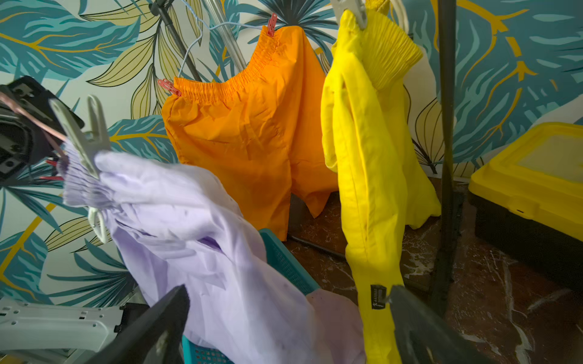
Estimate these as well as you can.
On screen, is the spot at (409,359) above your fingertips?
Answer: No.
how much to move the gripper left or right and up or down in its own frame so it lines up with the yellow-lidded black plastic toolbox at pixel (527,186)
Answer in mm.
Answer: 345 mm right and 52 mm down.
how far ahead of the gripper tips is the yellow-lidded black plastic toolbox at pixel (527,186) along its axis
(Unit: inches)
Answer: 8 in.
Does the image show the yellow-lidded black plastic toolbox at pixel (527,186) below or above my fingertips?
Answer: Above.
